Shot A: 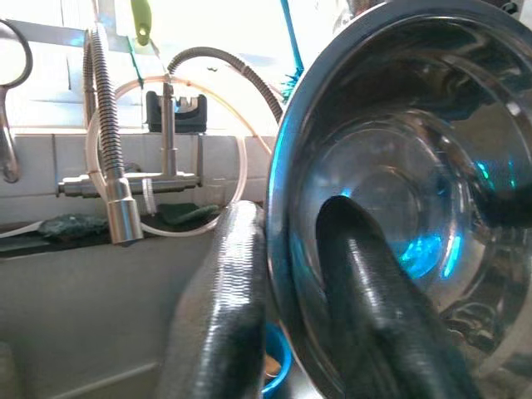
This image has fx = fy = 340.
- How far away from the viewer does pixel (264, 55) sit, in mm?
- 605 mm
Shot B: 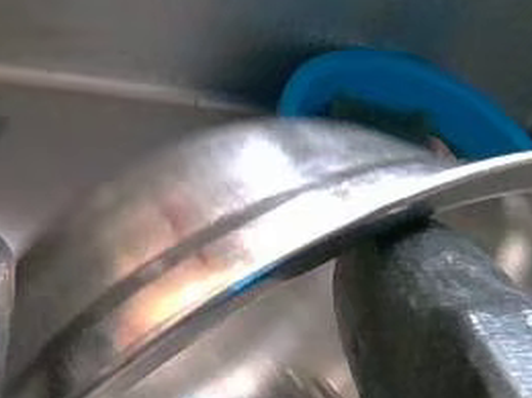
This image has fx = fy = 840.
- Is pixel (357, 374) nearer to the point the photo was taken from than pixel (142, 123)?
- yes
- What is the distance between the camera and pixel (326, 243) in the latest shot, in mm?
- 93 mm
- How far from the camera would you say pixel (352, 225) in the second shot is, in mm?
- 94 mm
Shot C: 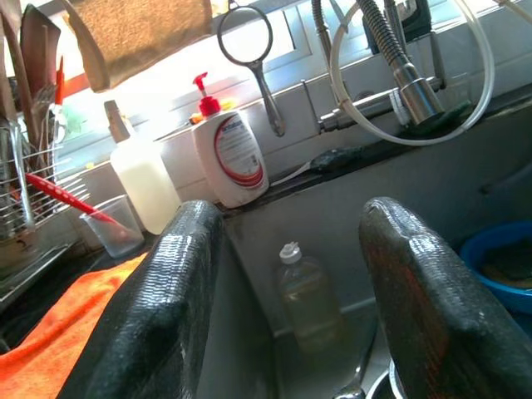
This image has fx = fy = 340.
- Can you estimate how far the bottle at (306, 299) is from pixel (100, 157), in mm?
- 443 mm
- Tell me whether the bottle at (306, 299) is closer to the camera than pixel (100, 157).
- yes
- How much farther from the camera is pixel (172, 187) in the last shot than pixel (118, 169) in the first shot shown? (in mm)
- 249 mm
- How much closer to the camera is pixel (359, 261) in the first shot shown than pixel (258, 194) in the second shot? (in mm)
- 33 mm
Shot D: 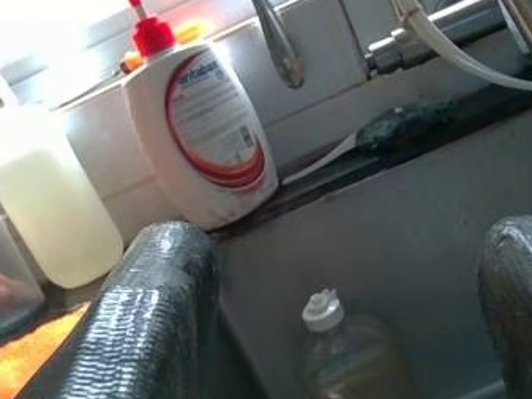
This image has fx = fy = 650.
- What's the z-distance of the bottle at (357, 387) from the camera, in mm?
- 446 mm
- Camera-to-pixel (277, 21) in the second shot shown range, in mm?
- 431 mm
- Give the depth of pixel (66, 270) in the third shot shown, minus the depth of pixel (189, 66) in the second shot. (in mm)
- 70 mm
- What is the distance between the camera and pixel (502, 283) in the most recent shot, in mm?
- 89 mm
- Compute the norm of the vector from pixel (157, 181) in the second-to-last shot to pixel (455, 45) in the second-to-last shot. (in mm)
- 483 mm
